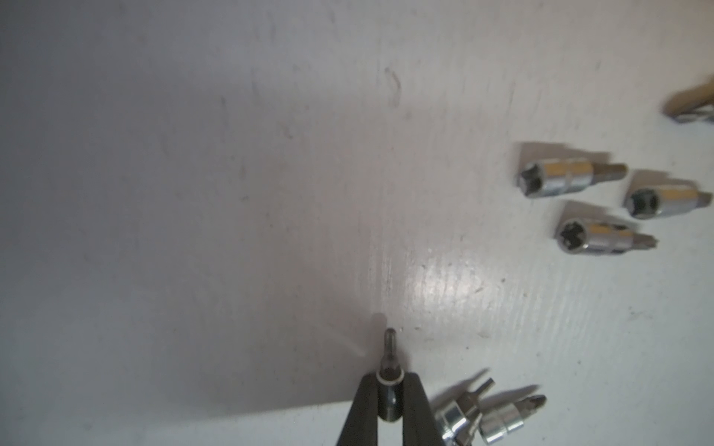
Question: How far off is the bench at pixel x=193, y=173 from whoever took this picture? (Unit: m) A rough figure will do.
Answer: Approx. 0.07 m

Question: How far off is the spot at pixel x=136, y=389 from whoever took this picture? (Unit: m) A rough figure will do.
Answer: Approx. 0.08 m

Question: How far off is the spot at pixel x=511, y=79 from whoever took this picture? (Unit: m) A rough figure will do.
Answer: Approx. 0.07 m

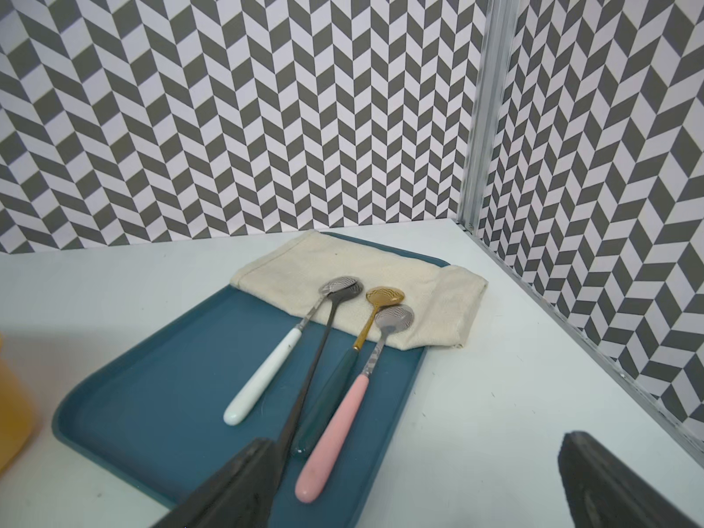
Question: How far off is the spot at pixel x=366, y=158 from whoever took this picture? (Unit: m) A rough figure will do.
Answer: Approx. 0.50 m

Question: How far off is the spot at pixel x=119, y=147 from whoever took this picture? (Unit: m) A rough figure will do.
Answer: Approx. 0.45 m

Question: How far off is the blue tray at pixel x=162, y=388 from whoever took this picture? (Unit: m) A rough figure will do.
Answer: Approx. 0.25 m

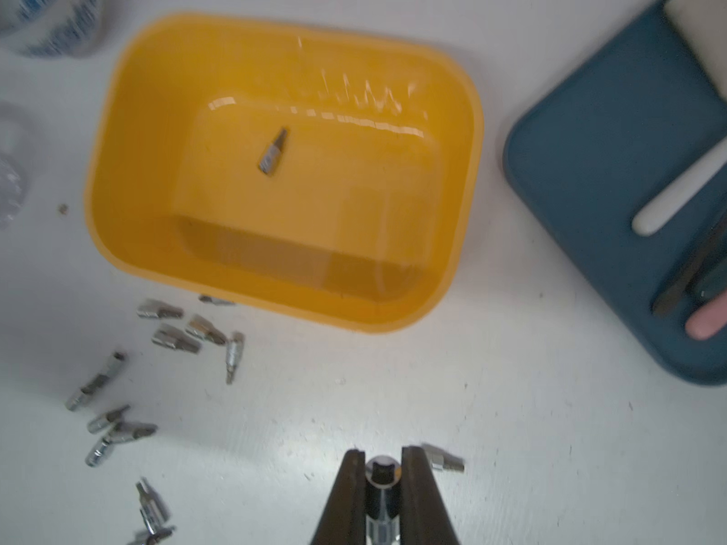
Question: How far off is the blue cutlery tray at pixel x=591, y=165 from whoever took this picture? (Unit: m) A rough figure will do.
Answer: Approx. 0.24 m

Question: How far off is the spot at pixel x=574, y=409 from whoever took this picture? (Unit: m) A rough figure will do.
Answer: Approx. 0.23 m

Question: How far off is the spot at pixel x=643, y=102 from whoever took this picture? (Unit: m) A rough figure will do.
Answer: Approx. 0.24 m

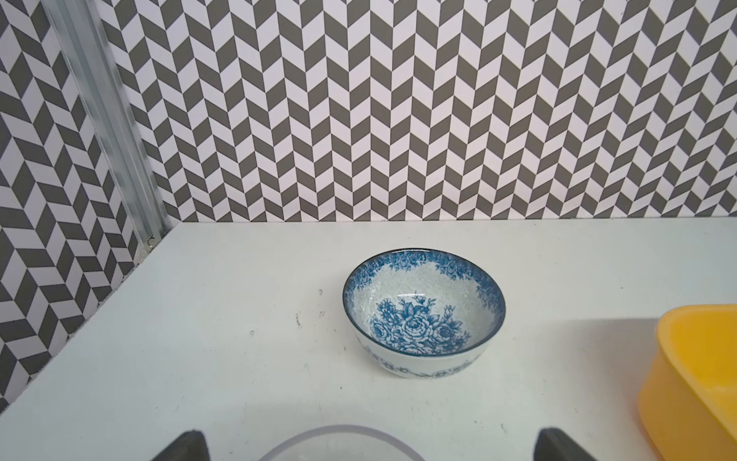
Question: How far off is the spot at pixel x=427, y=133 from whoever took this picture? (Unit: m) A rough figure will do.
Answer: Approx. 0.46 m

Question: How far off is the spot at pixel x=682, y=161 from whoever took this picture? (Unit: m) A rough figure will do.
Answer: Approx. 0.50 m

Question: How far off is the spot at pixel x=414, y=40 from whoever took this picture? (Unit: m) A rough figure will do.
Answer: Approx. 0.41 m

